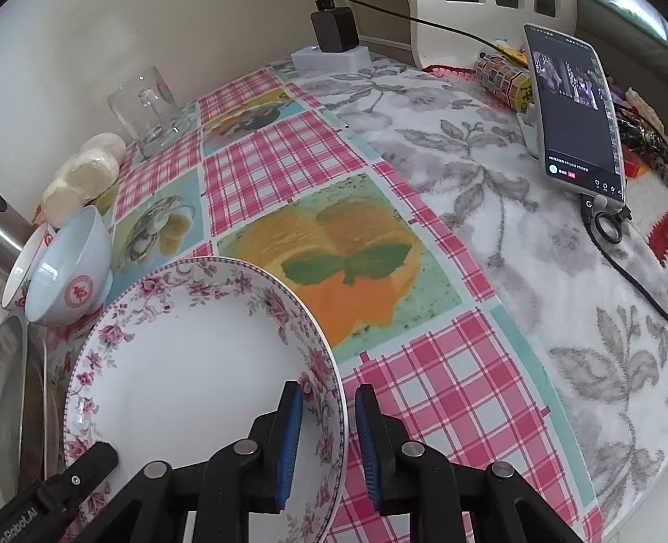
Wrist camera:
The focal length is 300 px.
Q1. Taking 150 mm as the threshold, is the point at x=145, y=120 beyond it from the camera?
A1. Yes.

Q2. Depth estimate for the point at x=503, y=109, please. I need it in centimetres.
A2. Roughly 24 cm.

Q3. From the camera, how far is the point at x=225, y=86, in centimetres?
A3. Roughly 42 cm.

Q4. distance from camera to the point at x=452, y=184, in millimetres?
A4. Roughly 183 mm.

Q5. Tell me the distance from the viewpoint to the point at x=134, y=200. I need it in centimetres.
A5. Roughly 28 cm.

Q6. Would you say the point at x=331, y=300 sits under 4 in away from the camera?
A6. No.

